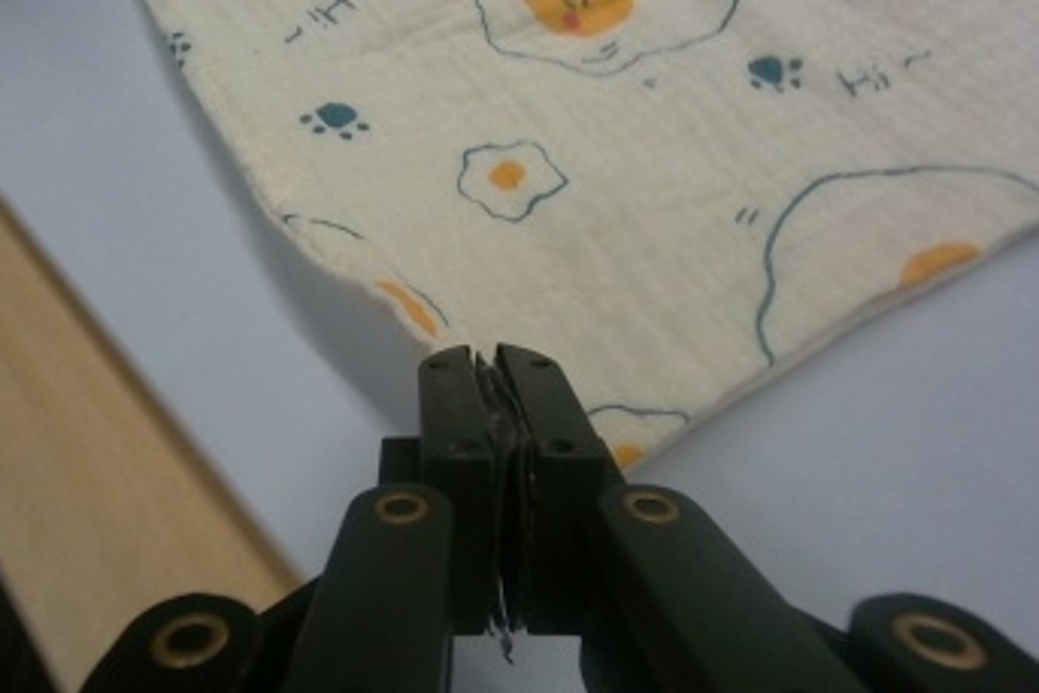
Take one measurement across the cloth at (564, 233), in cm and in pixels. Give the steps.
Physical size ≈ 18.9 cm
Edge pixels: (283, 233), (1025, 233)
Size in pixels = 1025 - 283 = 742 px
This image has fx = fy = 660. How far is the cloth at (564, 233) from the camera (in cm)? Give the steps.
Depth = focal length × physical size / size in pixels = 660 × 18.9 / 742 = 16.8 cm
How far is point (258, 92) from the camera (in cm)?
20.7
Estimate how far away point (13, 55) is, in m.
0.231
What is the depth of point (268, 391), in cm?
16.2
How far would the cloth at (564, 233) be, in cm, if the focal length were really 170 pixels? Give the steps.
Depth = focal length × physical size / size in pixels = 170 × 18.9 / 742 = 4.3 cm
